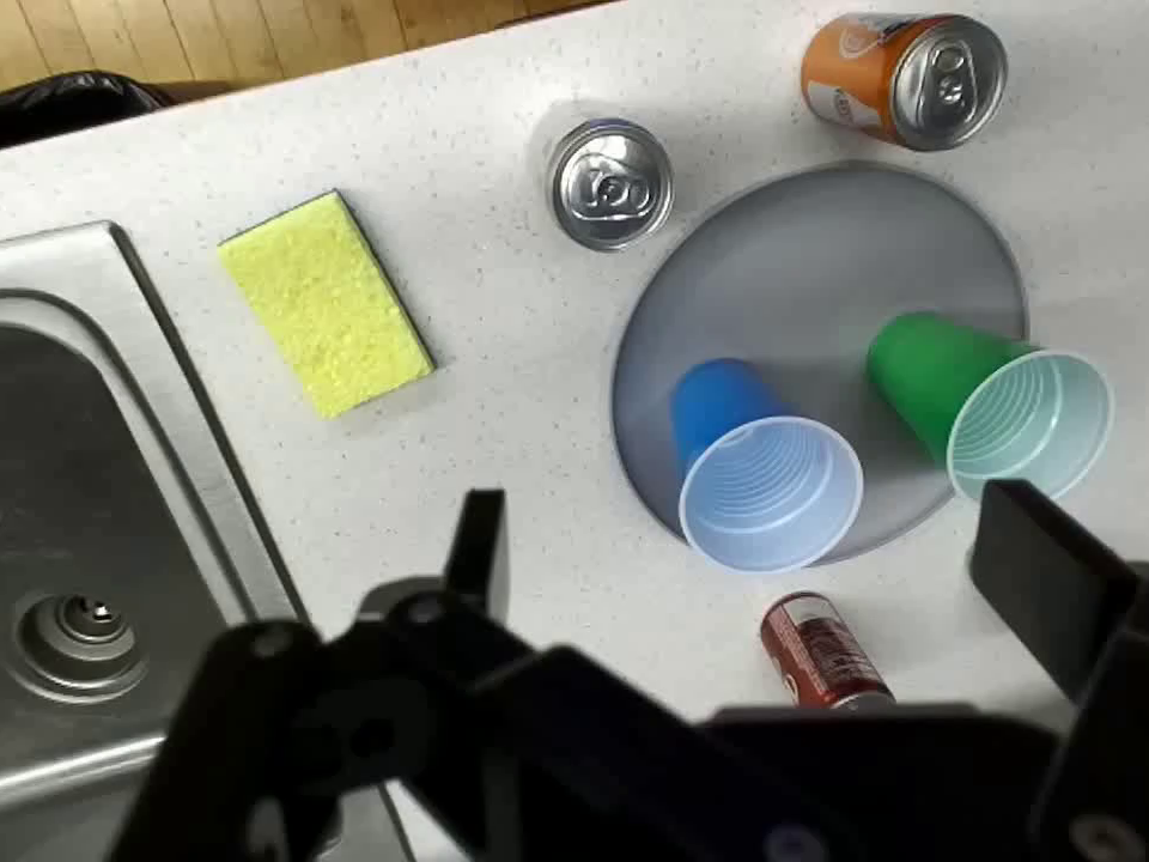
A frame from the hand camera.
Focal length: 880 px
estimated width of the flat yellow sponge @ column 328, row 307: 7.1 cm
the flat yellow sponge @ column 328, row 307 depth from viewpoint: 46.7 cm
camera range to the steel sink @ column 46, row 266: 45.5 cm
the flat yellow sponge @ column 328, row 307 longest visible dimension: 10.8 cm
